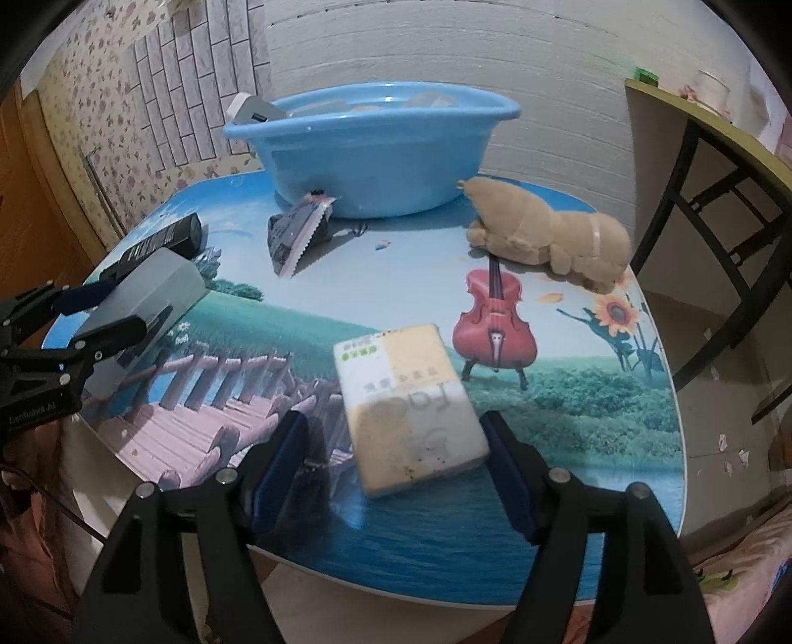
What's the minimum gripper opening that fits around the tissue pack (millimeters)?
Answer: Just about 45 mm.
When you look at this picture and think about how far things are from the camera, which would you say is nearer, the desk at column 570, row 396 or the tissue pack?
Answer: Closer: the tissue pack
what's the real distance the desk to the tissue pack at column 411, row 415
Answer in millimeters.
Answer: About 84 mm, straight-line.
